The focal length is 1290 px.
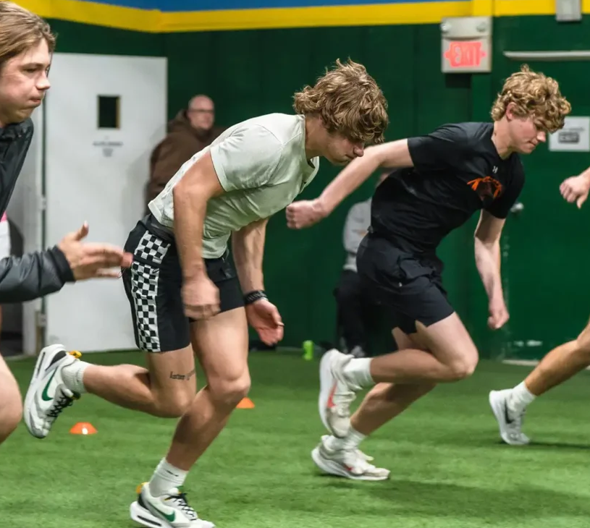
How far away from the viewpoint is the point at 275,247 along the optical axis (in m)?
10.3

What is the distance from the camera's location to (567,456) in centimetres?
596

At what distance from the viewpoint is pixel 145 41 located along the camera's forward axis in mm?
10591

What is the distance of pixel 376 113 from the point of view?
13.4ft

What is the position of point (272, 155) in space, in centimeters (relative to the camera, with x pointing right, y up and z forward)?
(-7, 34, 405)

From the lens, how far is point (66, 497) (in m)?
5.02

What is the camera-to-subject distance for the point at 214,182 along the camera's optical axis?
4.04 metres

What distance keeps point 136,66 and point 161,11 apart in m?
0.72

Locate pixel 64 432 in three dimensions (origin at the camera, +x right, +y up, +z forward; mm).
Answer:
(-1162, -851, 6481)

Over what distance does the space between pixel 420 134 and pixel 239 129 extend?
5727 millimetres

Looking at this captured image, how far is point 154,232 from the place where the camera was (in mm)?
4261

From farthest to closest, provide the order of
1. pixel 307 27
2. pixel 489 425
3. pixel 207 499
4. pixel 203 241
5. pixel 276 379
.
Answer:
1. pixel 307 27
2. pixel 276 379
3. pixel 489 425
4. pixel 207 499
5. pixel 203 241

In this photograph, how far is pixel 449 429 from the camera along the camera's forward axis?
264 inches

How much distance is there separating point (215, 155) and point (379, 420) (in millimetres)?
1783

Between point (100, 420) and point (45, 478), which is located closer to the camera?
point (45, 478)

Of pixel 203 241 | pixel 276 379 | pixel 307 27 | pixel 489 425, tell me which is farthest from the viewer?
pixel 307 27

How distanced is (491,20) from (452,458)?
4.45 metres

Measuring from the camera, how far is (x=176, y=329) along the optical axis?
14.0ft

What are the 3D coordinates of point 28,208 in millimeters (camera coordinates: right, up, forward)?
(-1996, 415, 9664)

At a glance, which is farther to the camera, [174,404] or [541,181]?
[541,181]

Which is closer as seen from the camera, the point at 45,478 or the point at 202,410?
the point at 202,410

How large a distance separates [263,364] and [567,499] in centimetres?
448

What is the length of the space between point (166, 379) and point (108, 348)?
5.83 meters
